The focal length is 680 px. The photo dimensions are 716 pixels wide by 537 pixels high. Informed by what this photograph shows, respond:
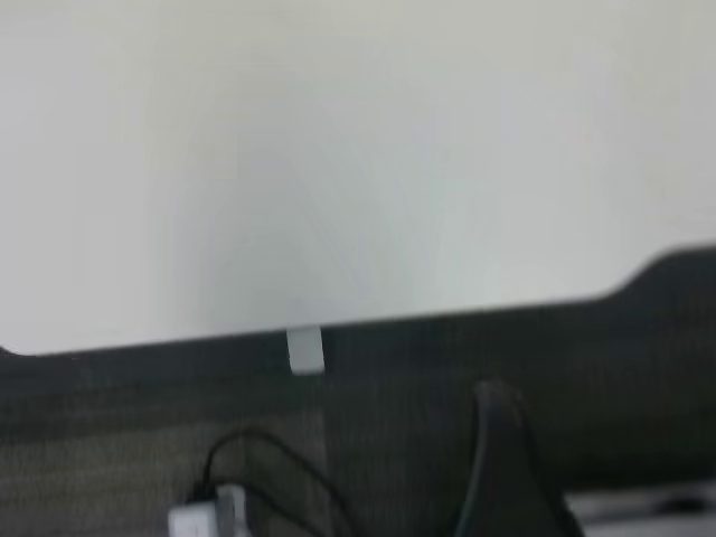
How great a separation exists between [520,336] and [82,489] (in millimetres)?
957

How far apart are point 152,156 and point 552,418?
1.126 metres

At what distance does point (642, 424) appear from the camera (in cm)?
139.8

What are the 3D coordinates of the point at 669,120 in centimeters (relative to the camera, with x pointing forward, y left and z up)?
(47.2, -20.7, 10.7)

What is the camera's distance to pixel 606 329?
140.7 cm

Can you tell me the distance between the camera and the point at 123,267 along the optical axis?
18.63 inches

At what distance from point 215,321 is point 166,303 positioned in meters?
0.036

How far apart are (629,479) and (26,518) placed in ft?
4.040

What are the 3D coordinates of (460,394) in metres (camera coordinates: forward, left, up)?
(1.411, -0.195, -0.243)

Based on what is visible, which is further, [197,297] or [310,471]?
[310,471]

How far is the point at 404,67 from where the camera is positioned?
485mm

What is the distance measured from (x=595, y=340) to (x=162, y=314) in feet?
3.685

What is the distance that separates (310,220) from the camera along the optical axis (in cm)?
47.3

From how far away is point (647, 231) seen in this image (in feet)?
1.516

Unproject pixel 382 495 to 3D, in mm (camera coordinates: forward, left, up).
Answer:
(1409, -34, -448)

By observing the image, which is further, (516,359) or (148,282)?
(516,359)

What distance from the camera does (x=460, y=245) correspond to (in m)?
0.466

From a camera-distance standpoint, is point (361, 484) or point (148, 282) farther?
point (361, 484)

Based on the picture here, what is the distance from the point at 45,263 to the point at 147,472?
1.065 metres

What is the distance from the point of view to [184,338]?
0.466 meters

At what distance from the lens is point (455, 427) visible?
1.411 metres
